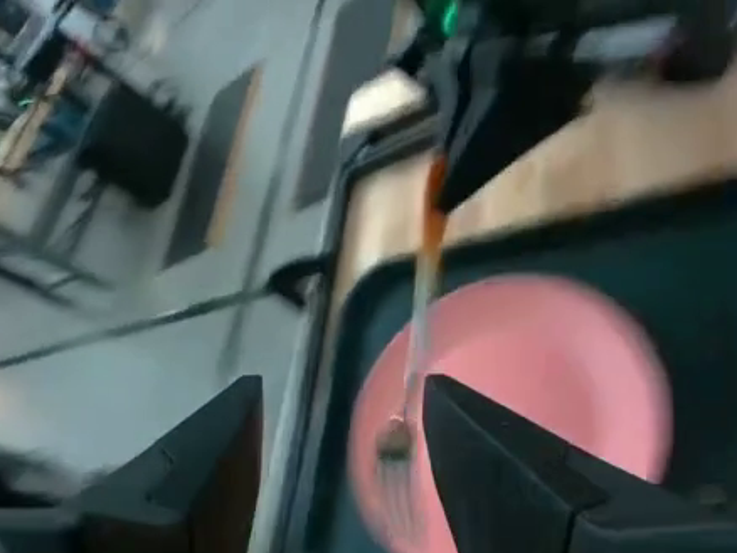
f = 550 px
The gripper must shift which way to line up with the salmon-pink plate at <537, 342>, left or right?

Right.

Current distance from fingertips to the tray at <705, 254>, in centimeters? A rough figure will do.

About 42 cm.

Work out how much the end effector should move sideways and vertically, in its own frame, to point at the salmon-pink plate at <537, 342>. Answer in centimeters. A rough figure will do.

Right: 19 cm and down: 13 cm.

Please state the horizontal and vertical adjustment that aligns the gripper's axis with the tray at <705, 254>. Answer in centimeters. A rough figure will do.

Right: 29 cm and down: 5 cm.

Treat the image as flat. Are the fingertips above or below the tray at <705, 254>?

Below.

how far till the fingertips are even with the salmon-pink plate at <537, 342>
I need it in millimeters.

About 321 mm.

